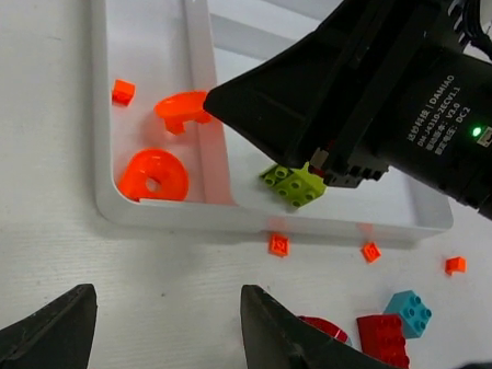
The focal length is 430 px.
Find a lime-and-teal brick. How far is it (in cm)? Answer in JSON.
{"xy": [299, 186], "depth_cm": 35.4}
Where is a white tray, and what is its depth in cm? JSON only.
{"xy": [170, 35], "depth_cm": 37.7}
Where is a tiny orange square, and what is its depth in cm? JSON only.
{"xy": [279, 245], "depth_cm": 36.2}
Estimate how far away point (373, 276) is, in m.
0.404
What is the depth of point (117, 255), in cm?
30.1
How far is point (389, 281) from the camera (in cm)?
41.2
